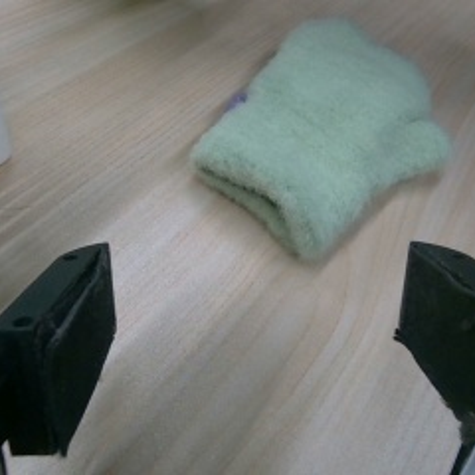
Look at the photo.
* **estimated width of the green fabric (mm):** 70
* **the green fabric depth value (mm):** 163
